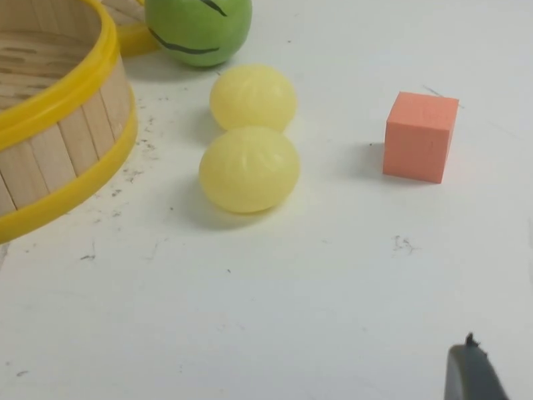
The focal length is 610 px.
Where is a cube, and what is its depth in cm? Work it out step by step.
Pixel: (421, 120)
Opposite edges: (410, 178), (425, 95)
Span in the image = √((425 - 410)² + (178 - 95)²) = 84 px
Physical span ≈ 4.8 cm
Distance = focal length · physical span / span in the image = 610 · 4.8 / 84 = 34.9 cm
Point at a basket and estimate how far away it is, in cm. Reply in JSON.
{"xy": [52, 102], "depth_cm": 31.2}
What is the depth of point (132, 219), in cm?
34.3
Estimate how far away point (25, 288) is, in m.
0.308
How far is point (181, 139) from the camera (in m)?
0.401
